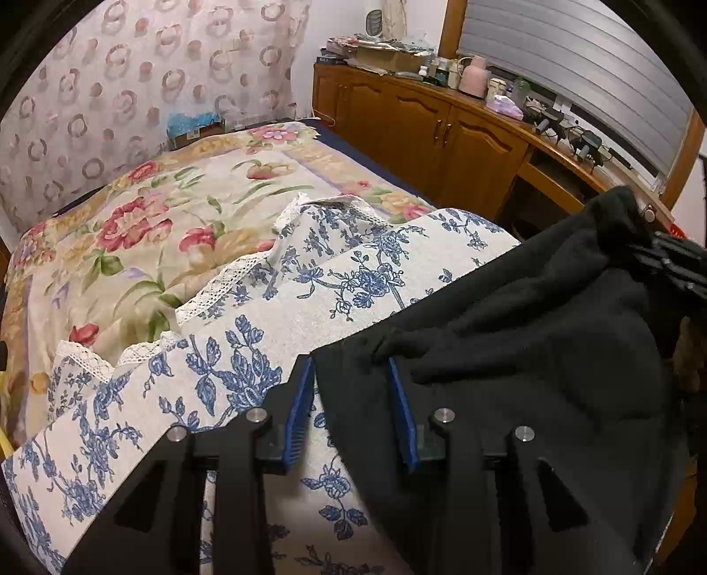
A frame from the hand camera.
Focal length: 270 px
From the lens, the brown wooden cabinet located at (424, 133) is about 107.1 centimetres away.
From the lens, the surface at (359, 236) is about 48.8 centimetres away.
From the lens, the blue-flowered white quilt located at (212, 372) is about 11.8 centimetres away.
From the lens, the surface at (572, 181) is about 72.6 centimetres away.
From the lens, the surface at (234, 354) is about 12.5 centimetres away.
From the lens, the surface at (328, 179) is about 72.8 centimetres away.
